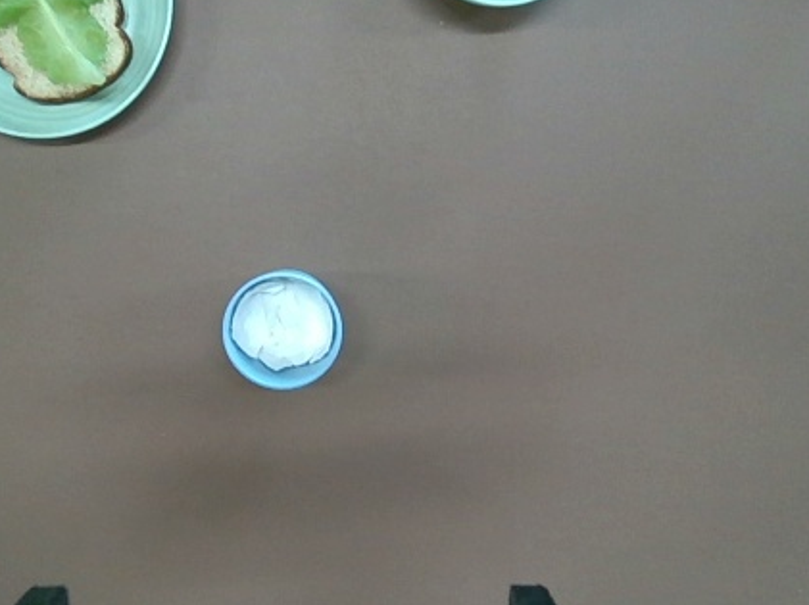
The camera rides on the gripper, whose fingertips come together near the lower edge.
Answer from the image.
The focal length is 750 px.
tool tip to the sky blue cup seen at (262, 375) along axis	352 millimetres
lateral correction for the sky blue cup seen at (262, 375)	left
